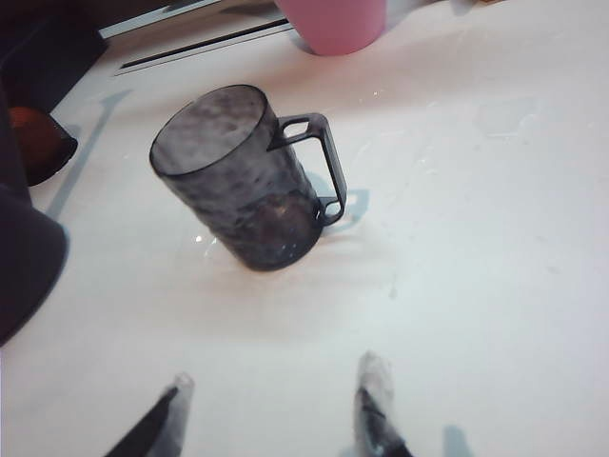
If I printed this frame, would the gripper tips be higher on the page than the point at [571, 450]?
Yes.

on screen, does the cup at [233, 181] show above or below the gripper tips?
In the picture, the cup at [233, 181] is above the gripper tips.

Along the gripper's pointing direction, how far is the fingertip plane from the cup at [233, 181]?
Estimated 150 mm.

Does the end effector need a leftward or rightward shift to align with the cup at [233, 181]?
The cup at [233, 181]? left.

